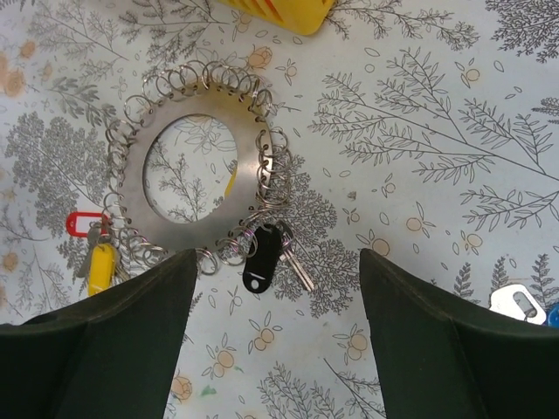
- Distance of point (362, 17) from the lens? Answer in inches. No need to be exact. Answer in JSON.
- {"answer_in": 9}
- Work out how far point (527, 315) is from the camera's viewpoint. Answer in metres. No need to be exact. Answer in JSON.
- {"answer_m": 0.18}
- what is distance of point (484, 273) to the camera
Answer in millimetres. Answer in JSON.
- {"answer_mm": 191}
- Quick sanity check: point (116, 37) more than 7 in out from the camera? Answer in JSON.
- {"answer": true}
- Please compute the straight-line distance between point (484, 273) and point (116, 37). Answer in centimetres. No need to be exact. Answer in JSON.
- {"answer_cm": 35}
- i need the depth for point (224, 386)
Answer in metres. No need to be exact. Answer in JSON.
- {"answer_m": 0.24}
